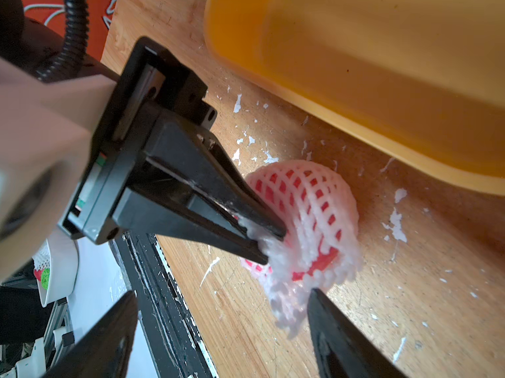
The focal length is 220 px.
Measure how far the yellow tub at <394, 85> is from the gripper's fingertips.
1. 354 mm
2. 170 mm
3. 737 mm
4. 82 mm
2
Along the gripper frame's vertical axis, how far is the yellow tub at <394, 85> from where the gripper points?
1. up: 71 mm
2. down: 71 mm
1
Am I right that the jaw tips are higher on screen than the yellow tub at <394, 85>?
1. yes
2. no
2
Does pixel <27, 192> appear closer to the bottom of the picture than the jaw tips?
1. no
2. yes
1
